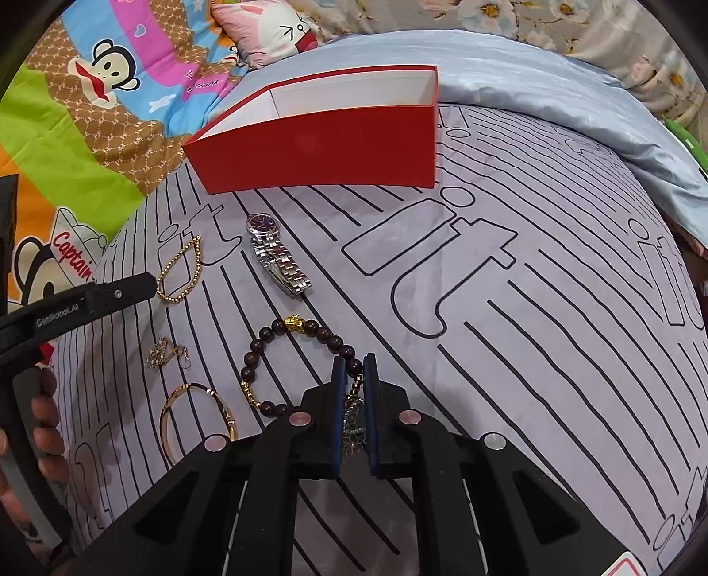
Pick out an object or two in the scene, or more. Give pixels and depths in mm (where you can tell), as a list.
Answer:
- dark brown bead bracelet (283, 355)
- box (319, 151): 182 mm
- small silver trinket (354, 421): 116 mm
- grey bed sheet (509, 310): 128 mm
- silver wristwatch (275, 253): 170 mm

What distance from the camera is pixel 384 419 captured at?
0.079m

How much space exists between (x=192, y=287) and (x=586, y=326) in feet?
0.849

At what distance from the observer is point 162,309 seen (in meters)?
0.174

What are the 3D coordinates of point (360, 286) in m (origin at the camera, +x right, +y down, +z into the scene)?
(0.003, -0.007, 0.153)

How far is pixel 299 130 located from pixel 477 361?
0.186m

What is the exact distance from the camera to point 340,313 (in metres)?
0.146

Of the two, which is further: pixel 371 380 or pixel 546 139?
pixel 546 139

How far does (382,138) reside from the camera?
0.161m

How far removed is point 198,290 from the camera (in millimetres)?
175

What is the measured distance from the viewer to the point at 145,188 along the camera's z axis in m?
0.351

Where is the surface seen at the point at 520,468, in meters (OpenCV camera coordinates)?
(0.043, 0.044, 0.051)

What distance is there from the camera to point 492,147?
0.693 ft

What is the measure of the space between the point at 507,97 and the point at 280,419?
406 mm

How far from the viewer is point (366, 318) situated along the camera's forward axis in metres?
0.142

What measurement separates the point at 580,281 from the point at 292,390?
178 mm

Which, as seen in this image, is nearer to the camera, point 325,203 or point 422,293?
point 422,293

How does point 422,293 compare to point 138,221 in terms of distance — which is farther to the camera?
point 138,221
